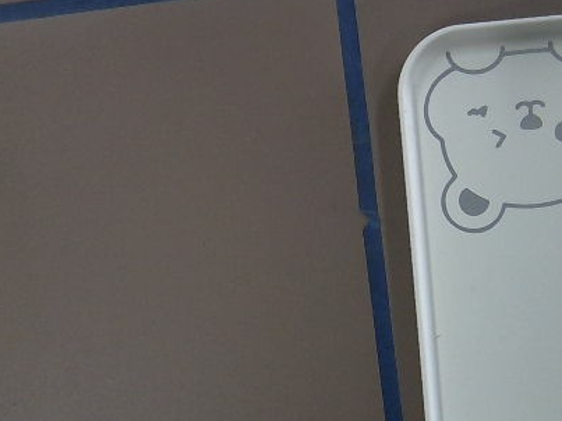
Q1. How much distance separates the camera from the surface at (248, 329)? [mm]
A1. 366 millimeters

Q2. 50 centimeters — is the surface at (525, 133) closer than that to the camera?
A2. yes

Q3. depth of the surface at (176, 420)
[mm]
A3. 372 millimeters

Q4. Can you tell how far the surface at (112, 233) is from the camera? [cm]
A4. 36.6 centimeters

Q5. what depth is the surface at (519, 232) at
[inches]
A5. 13.8 inches

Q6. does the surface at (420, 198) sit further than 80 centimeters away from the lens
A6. no

